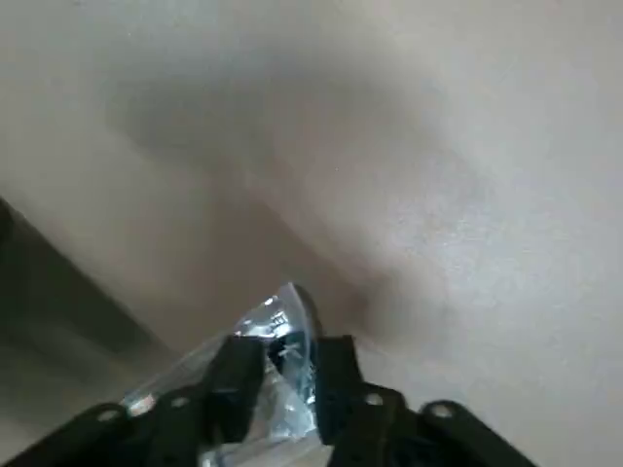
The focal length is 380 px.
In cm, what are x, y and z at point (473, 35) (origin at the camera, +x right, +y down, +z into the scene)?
(5.7, -7.3, 13.4)

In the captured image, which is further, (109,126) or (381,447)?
(109,126)

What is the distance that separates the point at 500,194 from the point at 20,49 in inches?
7.76

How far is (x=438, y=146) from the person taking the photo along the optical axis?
14.4 cm

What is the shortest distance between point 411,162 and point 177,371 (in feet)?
0.466

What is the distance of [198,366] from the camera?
0.579 ft

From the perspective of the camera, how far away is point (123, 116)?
0.151 m

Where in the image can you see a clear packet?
[283, 321]

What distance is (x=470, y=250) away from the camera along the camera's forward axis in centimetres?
15.3

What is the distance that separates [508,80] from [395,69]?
0.136ft

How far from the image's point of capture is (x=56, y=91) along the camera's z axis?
0.150 meters

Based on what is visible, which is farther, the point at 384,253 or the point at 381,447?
the point at 384,253

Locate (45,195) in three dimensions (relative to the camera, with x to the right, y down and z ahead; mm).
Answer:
(-117, -18, 162)

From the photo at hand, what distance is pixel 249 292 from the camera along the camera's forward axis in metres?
0.166

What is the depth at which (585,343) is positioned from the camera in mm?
160

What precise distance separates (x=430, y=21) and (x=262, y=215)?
0.096m

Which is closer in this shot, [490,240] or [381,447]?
[381,447]

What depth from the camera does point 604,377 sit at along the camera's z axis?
0.163m
